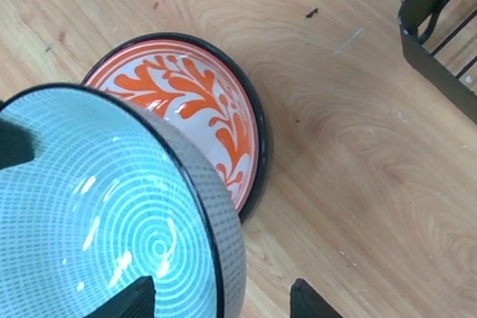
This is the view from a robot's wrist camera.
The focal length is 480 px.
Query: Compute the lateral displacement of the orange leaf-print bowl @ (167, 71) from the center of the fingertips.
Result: For the orange leaf-print bowl @ (167, 71): 3.6 centimeters left.
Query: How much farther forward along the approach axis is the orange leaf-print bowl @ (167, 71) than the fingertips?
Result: I'd say 15.8 centimeters.
